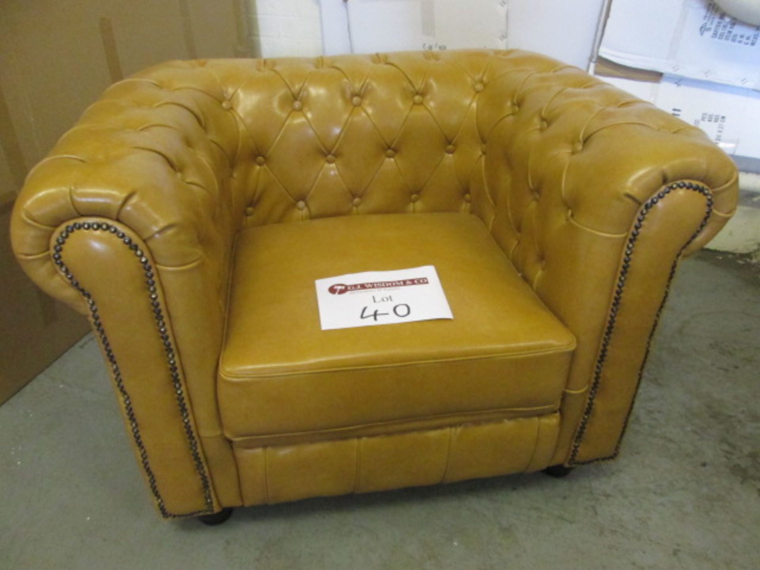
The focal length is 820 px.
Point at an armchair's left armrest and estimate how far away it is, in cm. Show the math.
Location: (148, 263)
Endpoints: (124, 80), (179, 515)
Size in pixels = √((179 − 124)² + (515 − 80)²) = 438 px
Real size ≈ 62.9 cm
Distance from the camera = focal length × real size ÷ size in pixels = 820 × 62.9 ÷ 438 = 117.8 cm
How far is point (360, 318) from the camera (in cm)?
128.1
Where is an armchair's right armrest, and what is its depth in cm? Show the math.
Location: (597, 223)
Endpoints: (579, 71), (616, 454)
Size in pixels = √((616 − 579)² + (454 − 71)²) = 385 px
Real size ≈ 60.4 cm
Distance from the camera = focal length × real size ÷ size in pixels = 820 × 60.4 ÷ 385 = 128.6 cm
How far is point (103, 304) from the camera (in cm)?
112.0
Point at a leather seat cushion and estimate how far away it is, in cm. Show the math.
Location: (388, 356)
Endpoints: (227, 331), (570, 334)
Size in pixels = √((570 − 227)² + (334 − 331)²) = 343 px
Real size ≈ 53.5 cm
Distance from the camera = focal length × real size ÷ size in pixels = 820 × 53.5 ÷ 343 = 127.9 cm
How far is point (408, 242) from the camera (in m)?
1.494
